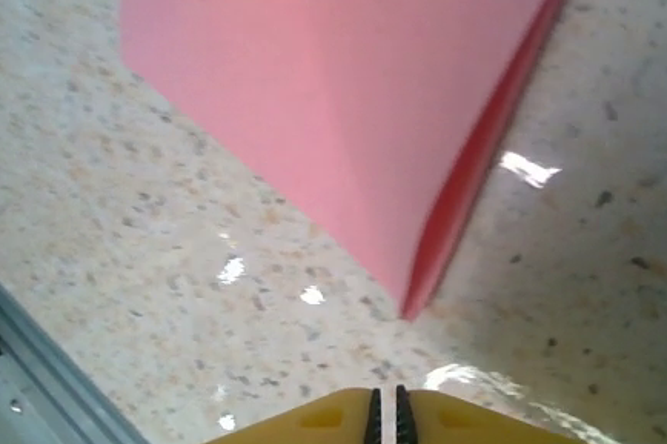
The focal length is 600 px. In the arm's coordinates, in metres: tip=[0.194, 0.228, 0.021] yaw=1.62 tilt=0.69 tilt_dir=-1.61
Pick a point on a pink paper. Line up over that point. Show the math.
Pink paper: at (349, 9)
Spot straight below the gripper: (446, 365)
Offset right in the image ≈ -0.019 m
Offset up in the image ≈ 0.058 m
Image right, in the arm's axes = (cos(yaw), sin(yaw)) = (cos(1.62), sin(1.62)) = (-0.049, 0.999)
Image up, in the arm's axes = (-sin(yaw), cos(yaw)) = (-0.999, -0.049)
Move = offset right × image right + offset up × image up = -0.019 × (-0.049, 0.999) + 0.058 × (-0.999, -0.049) = (-0.057, -0.022) m
New position = tip + move = (0.194, 0.228) + (-0.057, -0.022) = (0.137, 0.206) m
Distance to move = √((-0.057)² + (-0.022)²) = 0.061 m
Lined up to begin with (within 0.02 m)? 0.061 ≥ 0.02, so no
